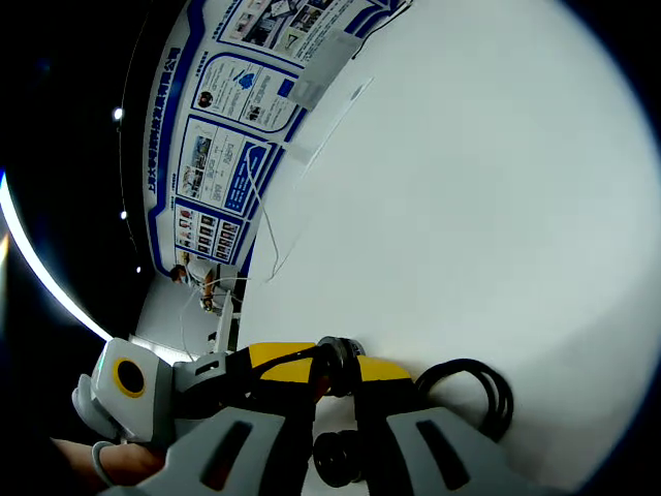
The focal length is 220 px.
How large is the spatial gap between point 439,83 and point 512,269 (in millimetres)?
173

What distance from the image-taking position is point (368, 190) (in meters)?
0.19

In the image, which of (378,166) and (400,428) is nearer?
(400,428)

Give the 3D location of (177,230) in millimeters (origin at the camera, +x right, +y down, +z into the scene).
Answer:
(-2553, -405, 2863)

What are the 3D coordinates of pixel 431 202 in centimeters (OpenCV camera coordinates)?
(5.8, -3.3, 12.1)

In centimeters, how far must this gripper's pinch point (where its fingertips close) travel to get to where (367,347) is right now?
1.8

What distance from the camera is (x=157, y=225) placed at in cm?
273.0

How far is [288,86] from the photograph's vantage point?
1.53 m

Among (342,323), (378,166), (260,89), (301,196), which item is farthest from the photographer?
(260,89)

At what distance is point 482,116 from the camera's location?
91mm

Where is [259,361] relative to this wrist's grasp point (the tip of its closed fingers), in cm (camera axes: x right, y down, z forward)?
(-5.4, 0.9, 0.3)

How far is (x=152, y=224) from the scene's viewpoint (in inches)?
106.41

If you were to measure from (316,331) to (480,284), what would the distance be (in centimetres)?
15.4

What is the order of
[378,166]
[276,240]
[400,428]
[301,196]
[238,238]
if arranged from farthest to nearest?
[238,238], [276,240], [301,196], [378,166], [400,428]

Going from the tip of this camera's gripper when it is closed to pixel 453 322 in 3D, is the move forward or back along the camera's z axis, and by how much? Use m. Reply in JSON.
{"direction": "back", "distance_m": 0.039}

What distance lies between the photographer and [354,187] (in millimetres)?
218

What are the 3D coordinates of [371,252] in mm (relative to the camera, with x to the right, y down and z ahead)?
(27, -2, 161)

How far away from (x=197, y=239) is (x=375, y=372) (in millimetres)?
3727

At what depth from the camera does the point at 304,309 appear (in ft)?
0.77

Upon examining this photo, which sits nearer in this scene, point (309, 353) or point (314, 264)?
point (309, 353)

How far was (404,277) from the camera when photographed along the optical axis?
0.407 ft

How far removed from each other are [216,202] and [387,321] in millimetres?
2965

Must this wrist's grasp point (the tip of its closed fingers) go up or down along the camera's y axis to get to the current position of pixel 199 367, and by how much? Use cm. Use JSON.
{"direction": "down", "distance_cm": 2.7}

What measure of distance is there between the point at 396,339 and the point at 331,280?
0.10 metres

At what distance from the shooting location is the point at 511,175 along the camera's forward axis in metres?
0.07

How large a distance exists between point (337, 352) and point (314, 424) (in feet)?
0.29

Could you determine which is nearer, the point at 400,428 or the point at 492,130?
the point at 400,428
